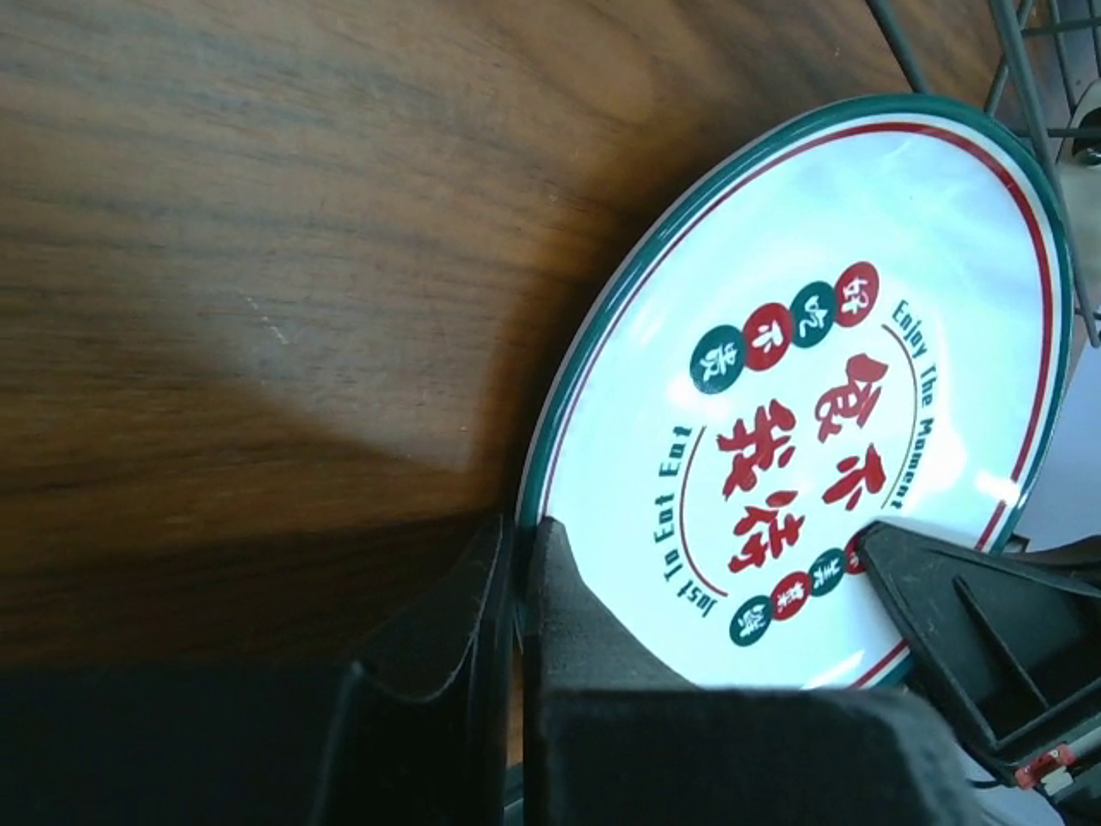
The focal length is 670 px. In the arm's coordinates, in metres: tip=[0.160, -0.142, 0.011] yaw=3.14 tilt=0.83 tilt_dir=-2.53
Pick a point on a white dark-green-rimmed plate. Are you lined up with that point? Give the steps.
White dark-green-rimmed plate: pixel (823, 351)
Where the gripper would land if lowered straight down: (510, 520)
Error right in the picture ≈ 0.098 m
Error up in the picture ≈ 0.025 m
Picture right, in the arm's axes = (cos(yaw), sin(yaw)) = (cos(3.14), sin(3.14)) = (-1.000, 0.002)
Picture up, in the arm's axes = (-sin(yaw), cos(yaw)) = (-0.002, -1.000)
Move = error right × picture right + error up × picture up = 0.098 × (-1.000, 0.002) + 0.025 × (-0.002, -1.000) = (-0.098, -0.025) m
New position = tip + move = (0.160, -0.142) + (-0.098, -0.025) = (0.062, -0.167) m
Distance to move = √((-0.098)² + (-0.025)²) = 0.101 m
Lined up (within 0.02 m)? 0.101 ≥ 0.02, so no
